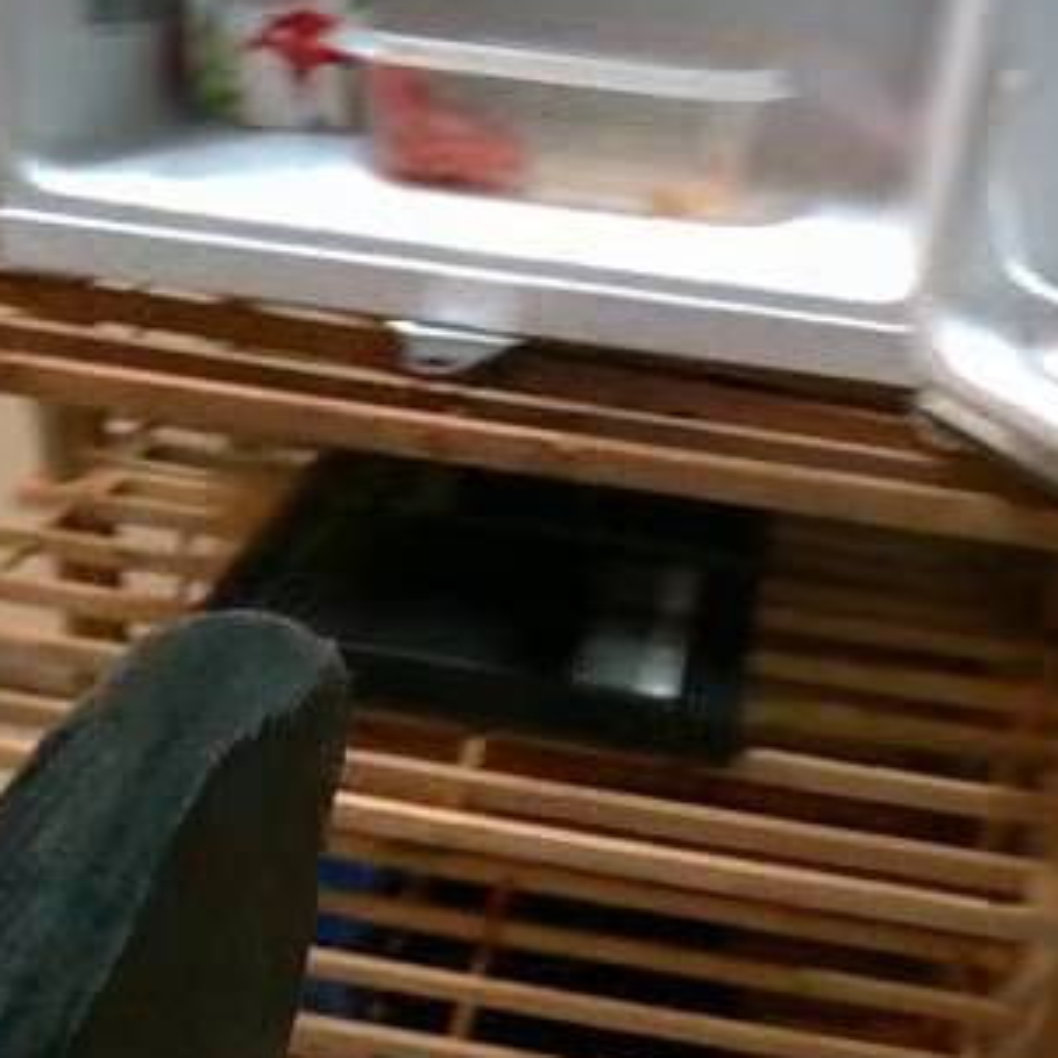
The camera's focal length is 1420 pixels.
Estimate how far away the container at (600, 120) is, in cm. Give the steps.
True span: about 15.6 cm
Endpoints: (373, 97), (758, 136)
Apparent span = sqrt((758 - 373)^2 + (136 - 97)^2) = 387 px
Distance = focal length * true span / apparent span = 1420 * 15.6 / 387 = 57.2 cm
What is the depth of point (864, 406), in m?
0.555
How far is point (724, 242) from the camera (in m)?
0.565
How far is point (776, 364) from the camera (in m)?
0.537
